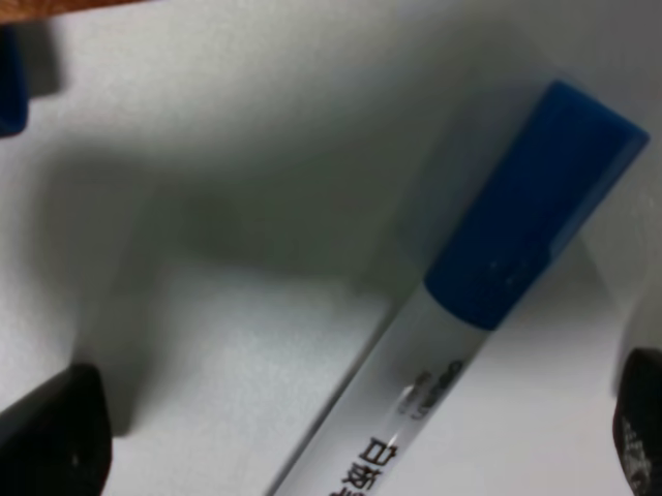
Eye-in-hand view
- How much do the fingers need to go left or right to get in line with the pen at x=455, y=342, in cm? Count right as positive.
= 1.6
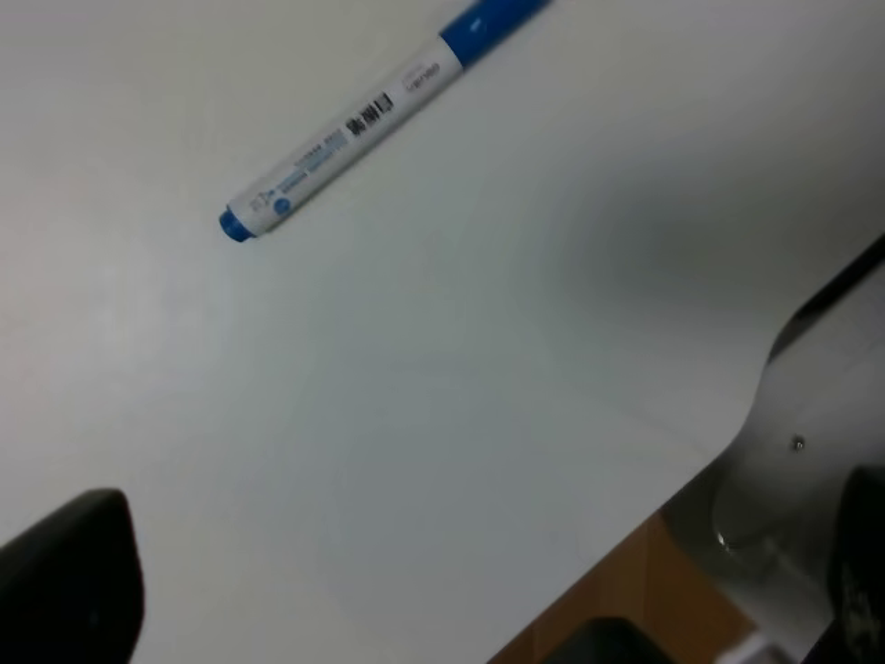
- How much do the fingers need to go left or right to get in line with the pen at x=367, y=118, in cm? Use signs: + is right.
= -3.2
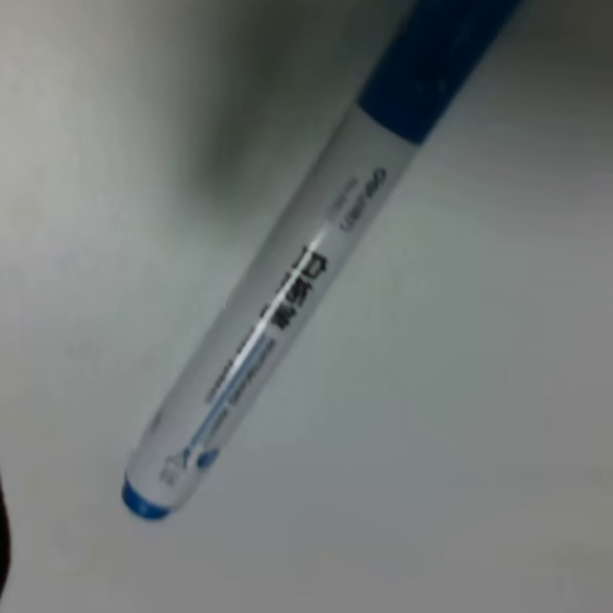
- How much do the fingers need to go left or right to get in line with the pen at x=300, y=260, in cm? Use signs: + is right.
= -0.7
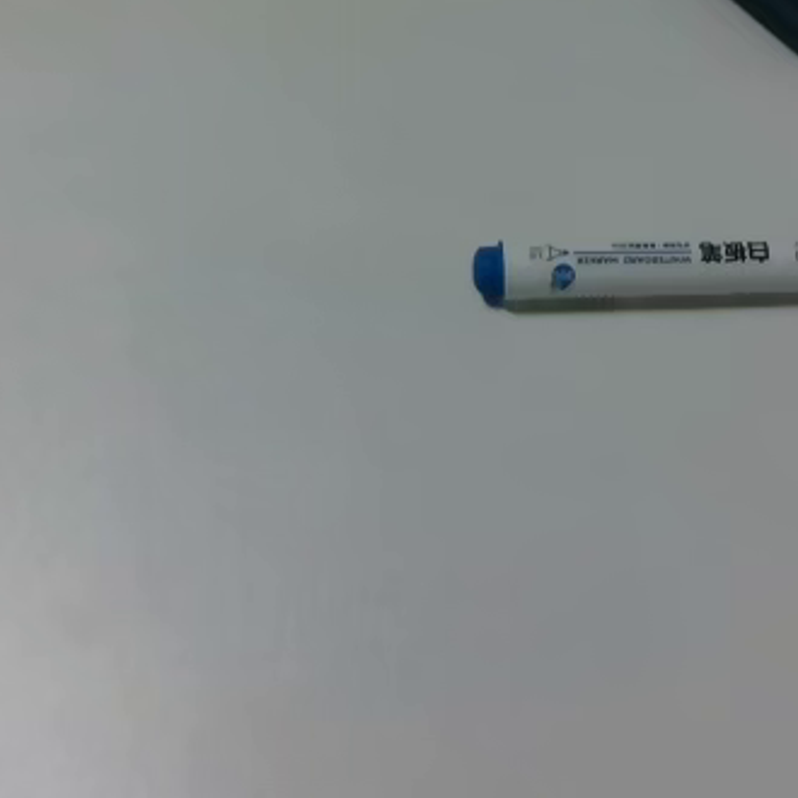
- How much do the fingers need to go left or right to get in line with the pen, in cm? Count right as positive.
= 8.0
